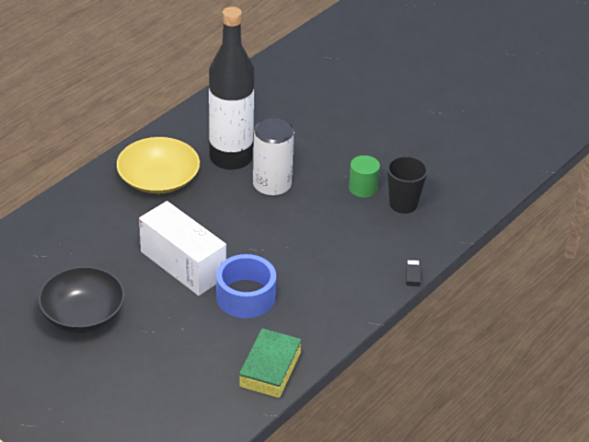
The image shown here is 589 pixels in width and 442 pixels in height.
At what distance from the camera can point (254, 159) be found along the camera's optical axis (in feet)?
7.878

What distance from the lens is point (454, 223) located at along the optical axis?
2.394 meters

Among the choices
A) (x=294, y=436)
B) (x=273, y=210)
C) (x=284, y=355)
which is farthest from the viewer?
(x=294, y=436)

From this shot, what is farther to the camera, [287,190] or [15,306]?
[287,190]

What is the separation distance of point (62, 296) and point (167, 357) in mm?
207

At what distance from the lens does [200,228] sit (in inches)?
88.67

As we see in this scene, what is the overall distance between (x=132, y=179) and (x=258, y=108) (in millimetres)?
304

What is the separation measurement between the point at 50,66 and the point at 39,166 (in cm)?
45.3

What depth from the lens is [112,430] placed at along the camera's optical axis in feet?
6.699

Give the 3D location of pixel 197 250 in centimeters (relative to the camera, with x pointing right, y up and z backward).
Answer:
(-15.1, -4.5, -221.6)

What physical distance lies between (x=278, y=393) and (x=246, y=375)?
5.4cm

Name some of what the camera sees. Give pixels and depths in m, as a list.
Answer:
- bottle [231, 98]: 2.373 m
- can [272, 157]: 2.367 m

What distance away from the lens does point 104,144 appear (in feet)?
12.915

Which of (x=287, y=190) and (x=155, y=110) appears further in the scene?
(x=155, y=110)

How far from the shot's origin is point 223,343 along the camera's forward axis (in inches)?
85.62

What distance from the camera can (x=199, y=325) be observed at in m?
2.200

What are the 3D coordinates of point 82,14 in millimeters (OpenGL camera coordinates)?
(-654, 637, -4397)

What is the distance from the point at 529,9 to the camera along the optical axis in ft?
9.442
